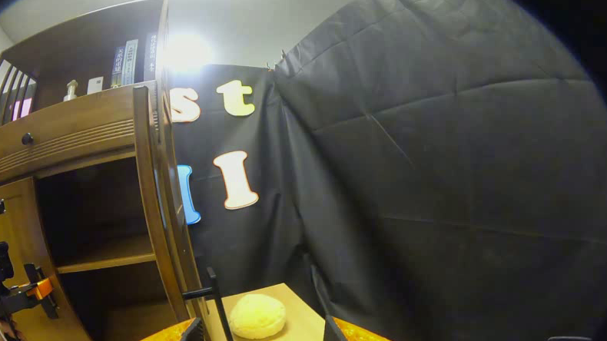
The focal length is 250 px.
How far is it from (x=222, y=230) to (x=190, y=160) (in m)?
0.432

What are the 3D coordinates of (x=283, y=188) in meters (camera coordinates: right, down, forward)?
(-0.105, 0.110, 1.324)

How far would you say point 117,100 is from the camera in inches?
14.37

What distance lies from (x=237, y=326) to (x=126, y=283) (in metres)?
0.470

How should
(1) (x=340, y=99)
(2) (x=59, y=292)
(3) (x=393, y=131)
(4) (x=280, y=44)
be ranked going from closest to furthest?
(2) (x=59, y=292)
(3) (x=393, y=131)
(1) (x=340, y=99)
(4) (x=280, y=44)

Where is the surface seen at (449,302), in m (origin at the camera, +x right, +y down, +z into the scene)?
(0.473, 0.411, 0.558)

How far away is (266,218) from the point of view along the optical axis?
127.5 centimetres

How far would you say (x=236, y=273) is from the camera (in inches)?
44.40

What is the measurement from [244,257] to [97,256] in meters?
0.881

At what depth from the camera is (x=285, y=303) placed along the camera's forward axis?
2.508 ft

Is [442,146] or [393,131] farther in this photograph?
[393,131]

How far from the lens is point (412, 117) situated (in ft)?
2.223

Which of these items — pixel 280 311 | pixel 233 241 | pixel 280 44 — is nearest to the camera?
pixel 280 311

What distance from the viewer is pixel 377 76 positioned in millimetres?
770

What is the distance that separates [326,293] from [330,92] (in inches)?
41.09

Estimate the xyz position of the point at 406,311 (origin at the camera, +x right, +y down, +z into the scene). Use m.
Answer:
(0.408, 0.550, 0.713)

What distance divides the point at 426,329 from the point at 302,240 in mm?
786

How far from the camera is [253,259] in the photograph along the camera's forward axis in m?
1.190

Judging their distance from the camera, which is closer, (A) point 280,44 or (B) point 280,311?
(B) point 280,311

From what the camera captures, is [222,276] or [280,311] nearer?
[280,311]

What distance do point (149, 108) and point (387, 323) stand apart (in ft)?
3.454

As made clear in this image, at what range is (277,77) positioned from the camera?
1430mm

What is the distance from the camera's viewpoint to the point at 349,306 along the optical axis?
0.943 metres
